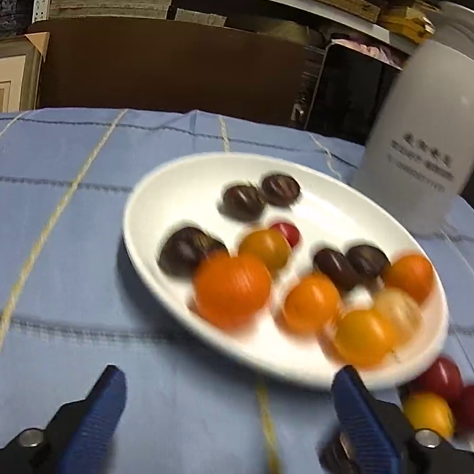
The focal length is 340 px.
- Swiping on a touchscreen showing this image from the dark chestnut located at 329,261 straight over to the orange located at 232,288, would the swipe go left or right?
A: right
B: left
- B
- First claim: the orange located at 232,288 is nearer the camera than the tall white thermos jug. Second claim: the tall white thermos jug is nearer the camera than the orange located at 232,288. Which is false, the first claim or the second claim?
A: the second claim
B: the first claim
- A
- The tall white thermos jug lands on which side, left or right, if the image is flipped top-to-bottom?
A: left
B: right
- B
- If a crop mistakenly cut the dark chestnut out of the photo, which half was kept, left or right?
A: right
B: left
- B
- Does the left side of the frame lie nearer to the tall white thermos jug than the right side does?
A: yes
B: no
- B
